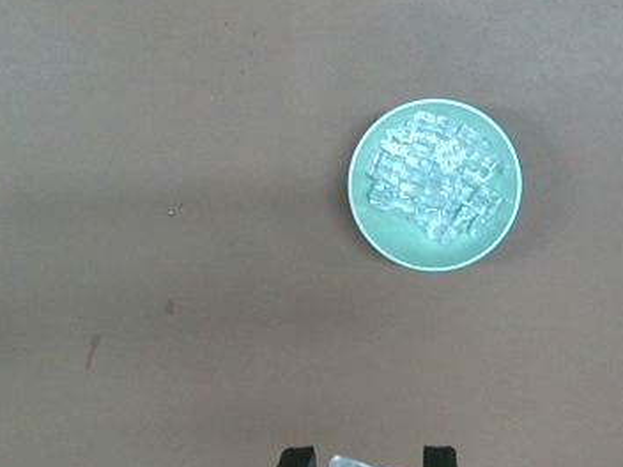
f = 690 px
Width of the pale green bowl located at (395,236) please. That'd be about 5.4 in.
